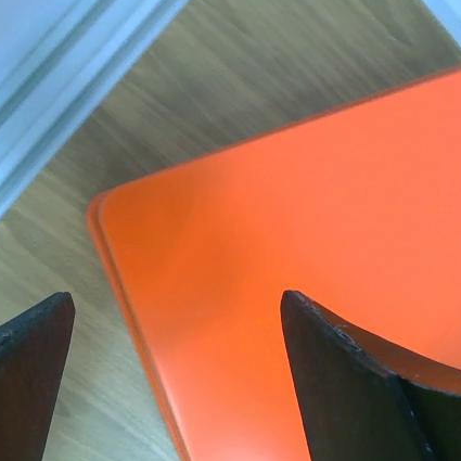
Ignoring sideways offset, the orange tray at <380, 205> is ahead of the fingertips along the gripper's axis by 10 cm.
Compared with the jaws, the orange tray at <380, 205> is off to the right.
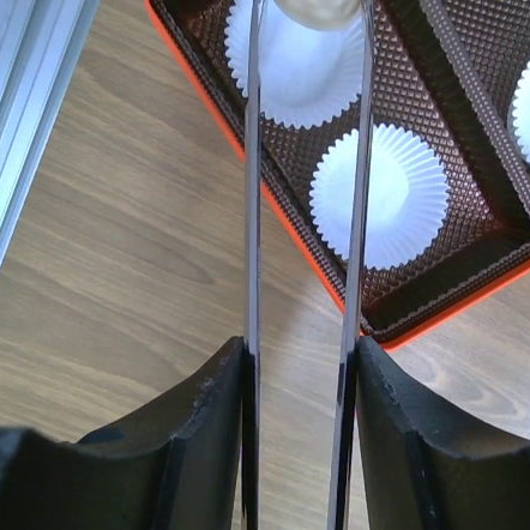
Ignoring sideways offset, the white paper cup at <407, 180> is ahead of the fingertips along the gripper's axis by 11 cm.
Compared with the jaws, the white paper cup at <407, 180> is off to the right.
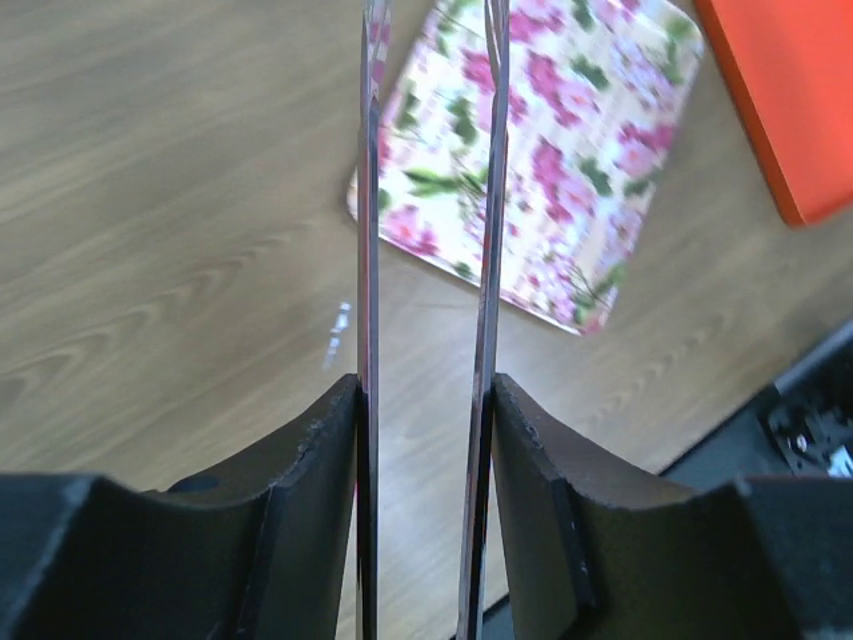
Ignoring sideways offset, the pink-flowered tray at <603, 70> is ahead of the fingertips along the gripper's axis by 35 cm.
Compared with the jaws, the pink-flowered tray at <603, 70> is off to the right.
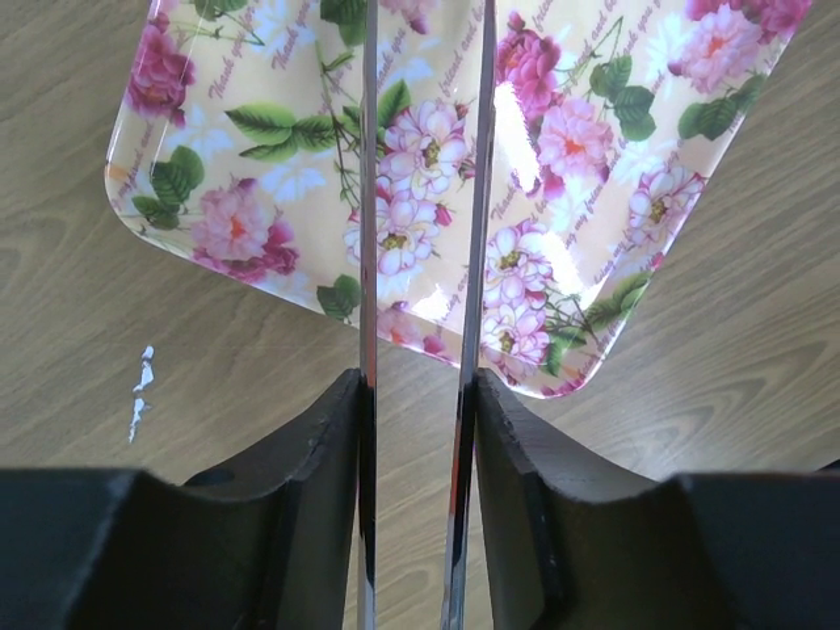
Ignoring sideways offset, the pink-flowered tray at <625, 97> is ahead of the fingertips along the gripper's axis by 12 cm.
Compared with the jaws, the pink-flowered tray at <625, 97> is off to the right.
